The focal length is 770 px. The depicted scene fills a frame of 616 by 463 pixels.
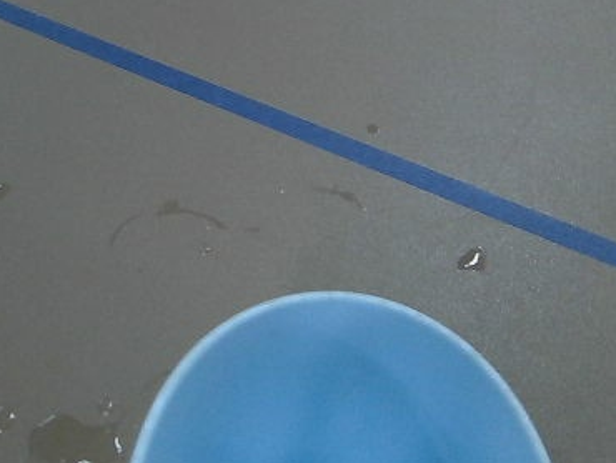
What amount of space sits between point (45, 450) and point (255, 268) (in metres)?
0.09

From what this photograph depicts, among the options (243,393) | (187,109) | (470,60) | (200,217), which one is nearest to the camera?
(243,393)

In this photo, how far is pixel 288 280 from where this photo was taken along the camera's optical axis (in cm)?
25.7

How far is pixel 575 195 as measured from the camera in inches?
11.22

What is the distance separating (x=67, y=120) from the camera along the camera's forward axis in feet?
0.95

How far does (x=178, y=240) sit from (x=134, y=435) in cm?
6.8

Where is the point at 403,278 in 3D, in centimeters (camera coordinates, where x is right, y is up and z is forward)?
(3.2, -1.6, 26.0)

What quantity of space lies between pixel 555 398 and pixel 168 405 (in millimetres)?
134

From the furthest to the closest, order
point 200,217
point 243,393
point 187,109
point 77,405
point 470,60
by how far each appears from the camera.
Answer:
point 470,60, point 187,109, point 200,217, point 77,405, point 243,393

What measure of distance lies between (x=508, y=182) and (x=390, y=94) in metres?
0.06

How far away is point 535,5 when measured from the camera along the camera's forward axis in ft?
1.13

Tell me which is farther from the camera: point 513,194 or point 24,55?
point 24,55

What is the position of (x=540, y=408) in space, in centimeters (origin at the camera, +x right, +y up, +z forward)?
(6.9, -5.3, 23.8)

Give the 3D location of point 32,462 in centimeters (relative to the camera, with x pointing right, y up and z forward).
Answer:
(-7.8, -6.5, 21.8)

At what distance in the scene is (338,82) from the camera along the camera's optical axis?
310 mm

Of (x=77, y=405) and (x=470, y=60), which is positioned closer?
(x=77, y=405)

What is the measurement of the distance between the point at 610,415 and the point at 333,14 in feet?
0.64

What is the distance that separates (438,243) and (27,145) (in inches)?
6.09

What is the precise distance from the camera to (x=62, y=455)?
0.22 m

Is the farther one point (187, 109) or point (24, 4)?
point (24, 4)

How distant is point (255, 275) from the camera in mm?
257

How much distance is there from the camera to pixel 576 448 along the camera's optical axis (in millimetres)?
232

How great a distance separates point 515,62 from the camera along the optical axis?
0.32 m
